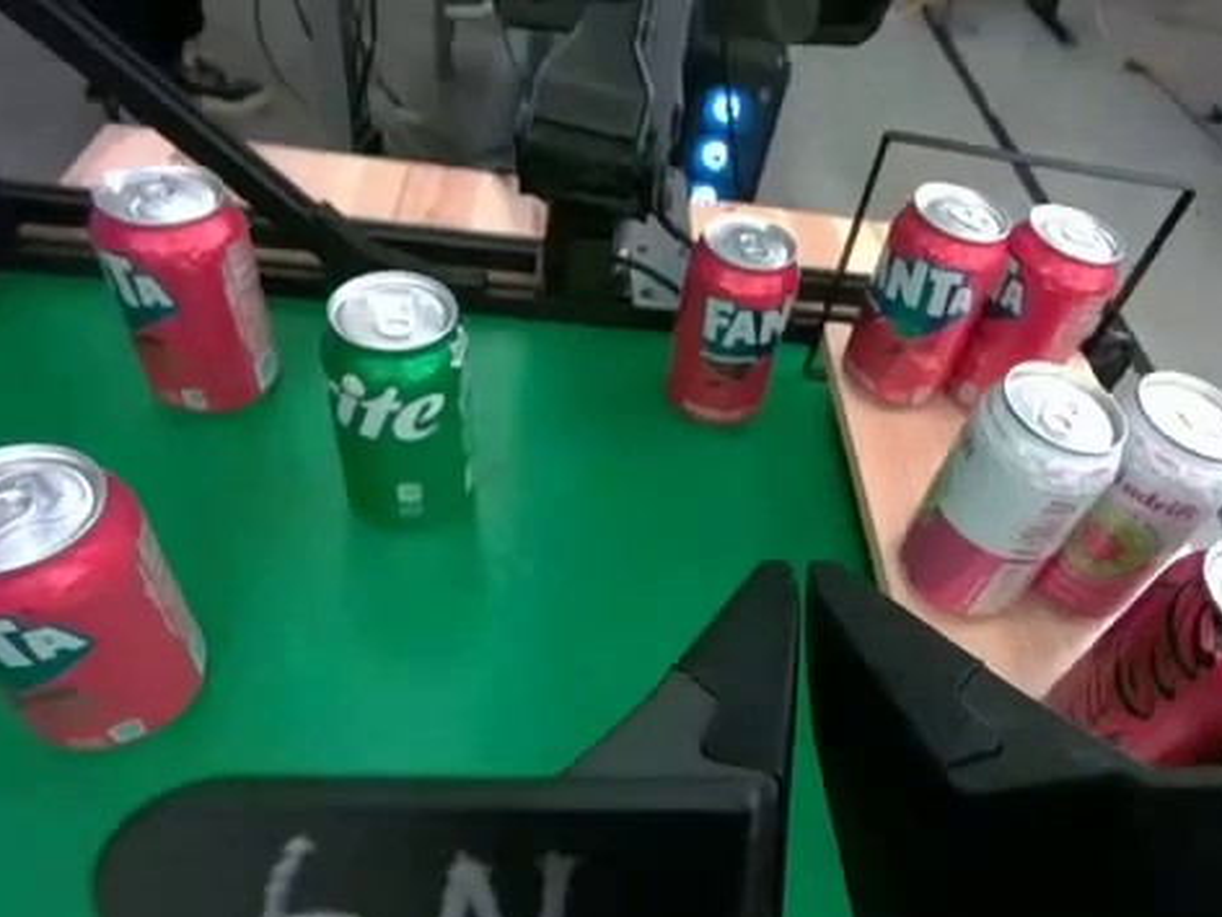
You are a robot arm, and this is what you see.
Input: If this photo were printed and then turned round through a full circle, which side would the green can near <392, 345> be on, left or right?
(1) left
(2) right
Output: 1
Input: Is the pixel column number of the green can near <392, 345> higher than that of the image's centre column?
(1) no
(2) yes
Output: 1
